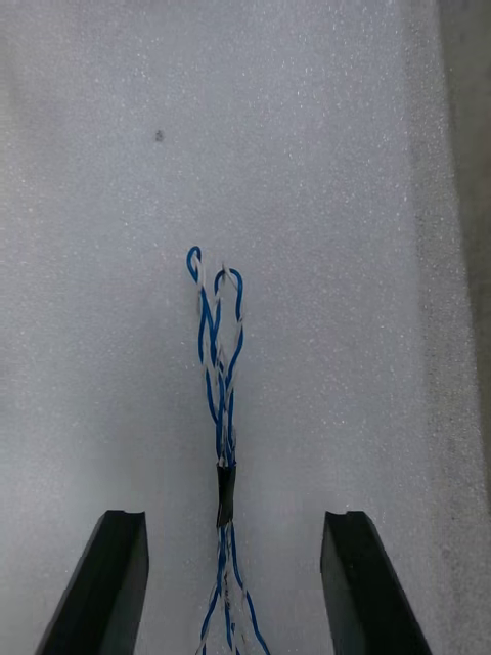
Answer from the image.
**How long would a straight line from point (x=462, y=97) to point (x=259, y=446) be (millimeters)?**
Approximately 110 mm.

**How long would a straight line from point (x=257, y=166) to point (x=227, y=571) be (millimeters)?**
Approximately 121 mm.

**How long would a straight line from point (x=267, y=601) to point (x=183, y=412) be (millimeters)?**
Approximately 68 mm.

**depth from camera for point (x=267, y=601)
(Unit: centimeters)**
Close to 12.7 cm.

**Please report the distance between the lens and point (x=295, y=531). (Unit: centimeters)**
That's 12.4 cm.

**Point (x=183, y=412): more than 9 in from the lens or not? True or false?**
false

